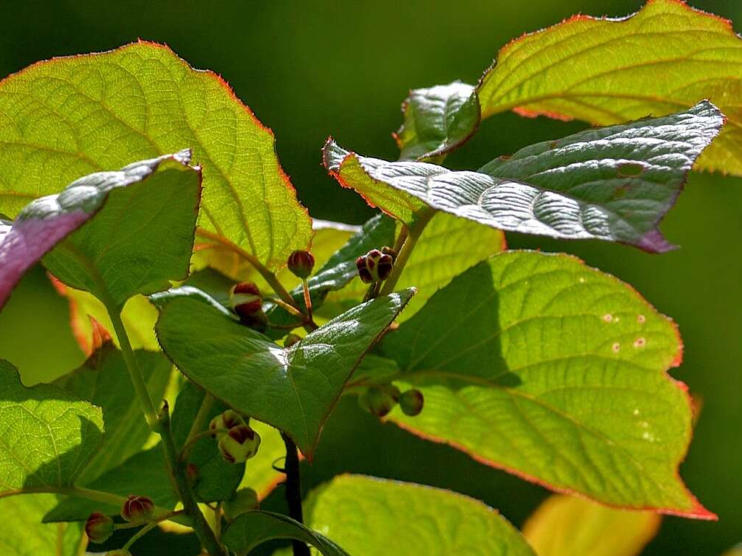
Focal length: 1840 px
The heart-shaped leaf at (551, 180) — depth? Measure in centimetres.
about 43.2 centimeters
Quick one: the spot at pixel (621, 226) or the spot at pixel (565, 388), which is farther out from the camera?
the spot at pixel (565, 388)
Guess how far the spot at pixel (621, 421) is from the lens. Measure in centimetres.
about 53.4 centimeters
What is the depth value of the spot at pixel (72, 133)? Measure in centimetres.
about 47.9 centimeters
